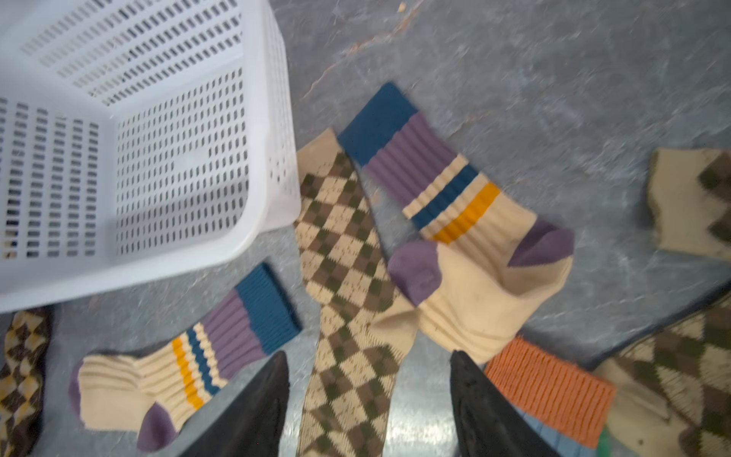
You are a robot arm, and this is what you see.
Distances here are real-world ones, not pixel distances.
Work out how far point (588, 265) is from point (522, 201). No need to be exact.
61 mm

How far is point (588, 265) from me, looking through this camera? No need to be exact.
187 mm

I'd like the distance from the camera to point (329, 437). No need to be exact.
221 mm

camera to point (396, 312) distance pls
No need to be exact.
210 mm

Could you estimate how far point (164, 181) is from the camera? No need to be exact.
310 mm

Next, the distance between point (114, 96) and point (396, 312). No need to be exact.
416 mm

Depth reading at point (522, 201)? No need to be exact.
204 mm

